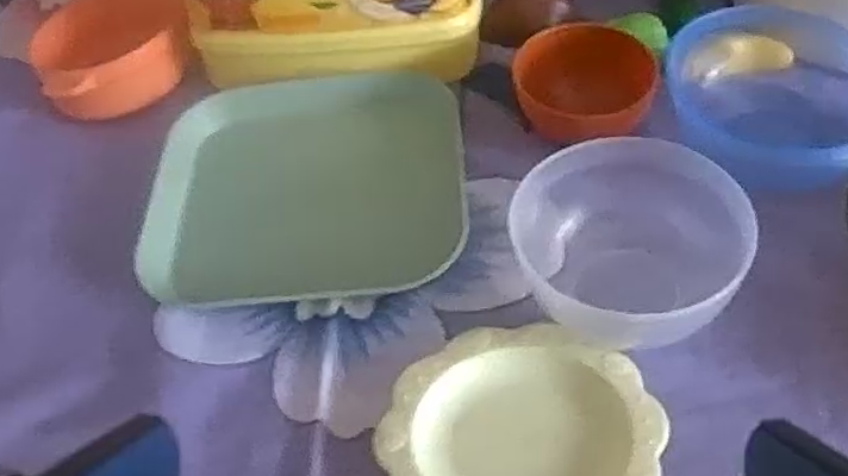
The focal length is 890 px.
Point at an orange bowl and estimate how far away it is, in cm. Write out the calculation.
Location: (584, 77)
Edges: (513, 86), (660, 75)
Size in pixels = sqrt((660 - 513)^2 + (86 - 75)^2) = 147 px
Actual size ≈ 6.9 cm
Depth = focal length * actual size / size in pixels = 890 * 6.9 / 147 = 41.8 cm
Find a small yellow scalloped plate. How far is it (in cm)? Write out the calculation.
Location: (522, 440)
Edges: (376, 457), (670, 432)
Size in pixels = sqrt((670 - 376)^2 + (457 - 432)^2) = 295 px
Actual size ≈ 10.2 cm
Depth = focal length * actual size / size in pixels = 890 * 10.2 / 295 = 30.8 cm
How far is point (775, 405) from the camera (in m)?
0.30
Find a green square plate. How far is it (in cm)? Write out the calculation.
Location: (307, 185)
Edges: (145, 208), (466, 187)
Size in pixels = sqrt((466 - 145)^2 + (208 - 187)^2) = 322 px
Actual size ≈ 14.7 cm
Depth = focal length * actual size / size in pixels = 890 * 14.7 / 322 = 40.6 cm
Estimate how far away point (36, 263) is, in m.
0.38
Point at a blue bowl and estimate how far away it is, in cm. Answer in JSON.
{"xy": [780, 95], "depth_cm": 42.4}
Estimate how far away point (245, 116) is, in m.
0.44
